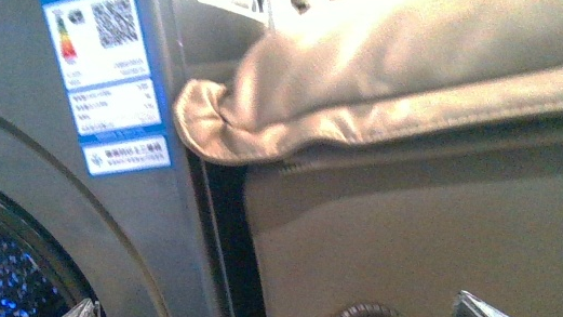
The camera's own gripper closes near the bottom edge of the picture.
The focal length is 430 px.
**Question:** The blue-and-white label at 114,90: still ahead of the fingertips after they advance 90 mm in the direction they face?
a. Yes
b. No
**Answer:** a.

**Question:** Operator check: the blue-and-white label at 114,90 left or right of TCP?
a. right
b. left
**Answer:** b.

